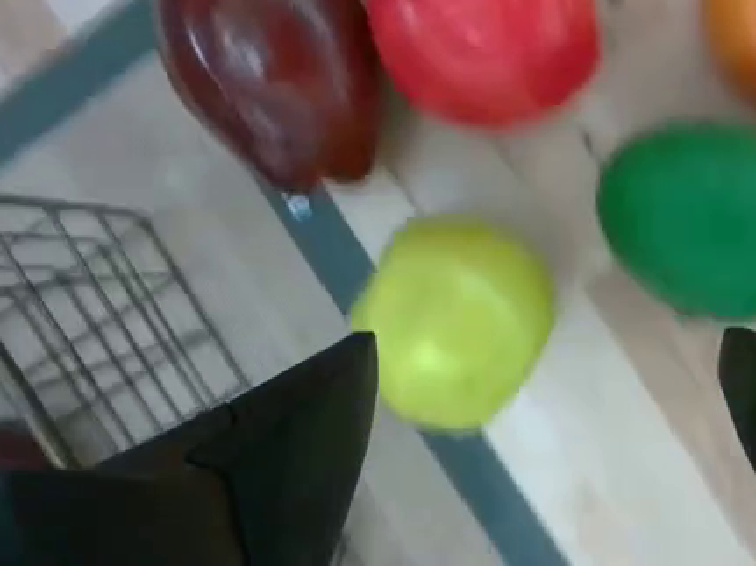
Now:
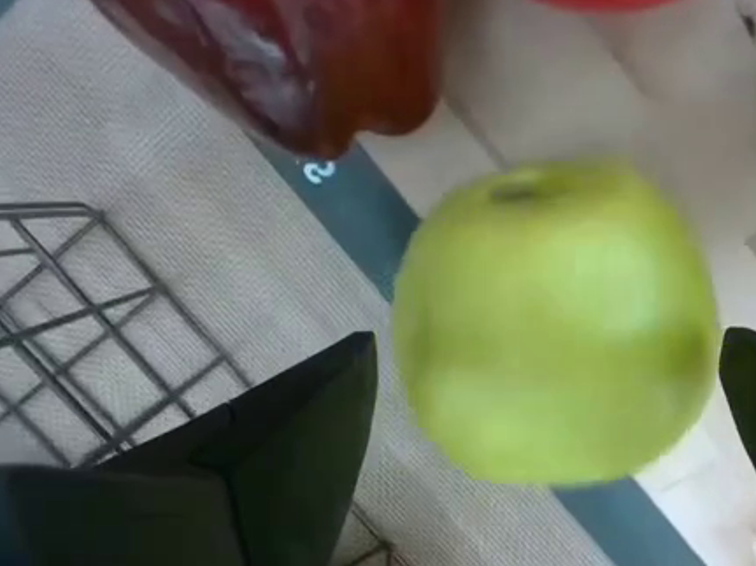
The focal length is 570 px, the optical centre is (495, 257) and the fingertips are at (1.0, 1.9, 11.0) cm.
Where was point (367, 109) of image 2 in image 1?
[325, 166]
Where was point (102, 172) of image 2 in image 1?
[149, 194]
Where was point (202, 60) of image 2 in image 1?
[233, 130]
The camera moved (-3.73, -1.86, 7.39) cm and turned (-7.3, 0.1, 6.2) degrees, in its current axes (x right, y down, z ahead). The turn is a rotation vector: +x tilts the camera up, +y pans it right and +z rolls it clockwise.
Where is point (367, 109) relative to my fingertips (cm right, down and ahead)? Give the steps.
Same point in image 1: (325, 166)
Lens distortion: small
Corrected for the turn = (325, 166) rotated by (7.3, -0.1, -6.2) degrees = (306, 109)
Parallax in x = 306 - 367 = -61 px
Pixels from centre = 306 - 495 = -189 px
Depth = (focal length * move right - pixels from centre * move ahead) / parallax = (570 * (-3.73) - (-189) * 7.39) / (-61) = (-2126.1 - (-1396.71)) / (-61) = -729.39 / (-61) = 12.0 cm
Right of the camera = (x - centre x) * depth / focal length = (367 - 495) * 12.0 / 570 = -2.7 cm
Down from the camera = (y - centre y) * depth / focal length = (109 - 257) * 12.0 / 570 = -3.1 cm
From the fingertips = (right, down, depth) - fingertips = (-2.7, -3.1, 12.0) - (1.0, 1.9, 11.0) = (-3.7, -5.0, 1.0) cm
Between the fingers? no
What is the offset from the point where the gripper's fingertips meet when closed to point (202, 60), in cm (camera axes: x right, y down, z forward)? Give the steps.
Same point in image 1: (233, 130)
Lens distortion: small
Corrected for the turn = (233, 130) rotated by (7.3, -0.1, -6.2) degrees = (206, 82)
Parallax in y = 82 - 60 = 22 px
Pixels from centre = 82 - 257 = -175 px
Depth = (focal length * move down - pixels from centre * move ahead) / parallax = (570 * (-1.86) - (-175) * 7.39) / 22 = (-1060.2 - (-1293.25)) / 22 = 233.05 / 22 = 10.6 cm
Right of the camera = (x - centre x) * depth / focal length = (202 - 495) * 10.6 / 570 = -5.4 cm
Down from the camera = (y - centre y) * depth / focal length = (60 - 257) * 10.6 / 570 = -3.7 cm
From the fingertips = (right, down, depth) - fingertips = (-5.4, -3.7, 10.6) - (1.0, 1.9, 11.0) = (-6.4, -5.6, -0.4) cm
Between the fingers? no
